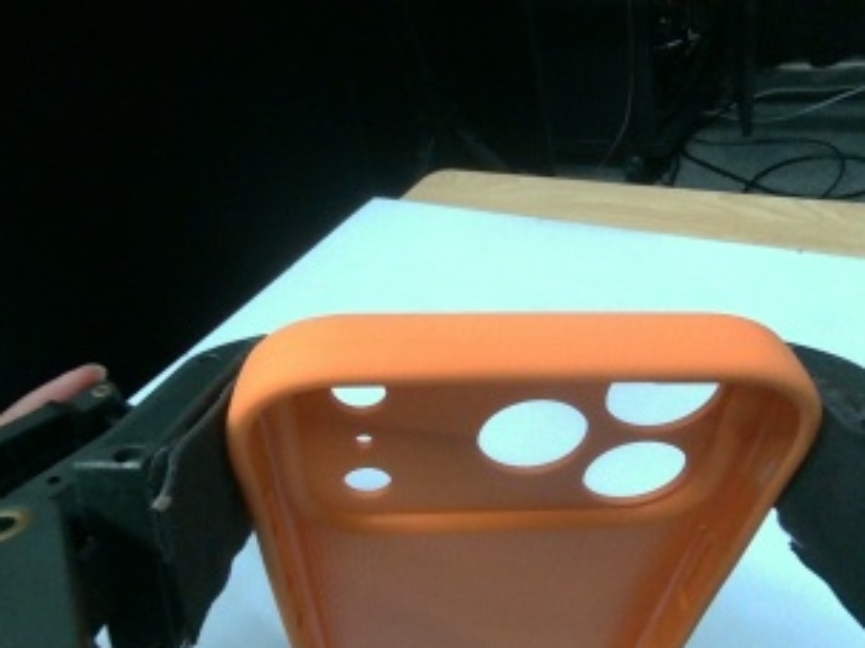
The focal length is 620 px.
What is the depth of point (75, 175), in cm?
83.9
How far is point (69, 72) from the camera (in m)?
0.824
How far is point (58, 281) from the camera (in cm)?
83.2
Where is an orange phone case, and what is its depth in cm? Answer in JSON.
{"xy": [475, 563], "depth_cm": 9.8}
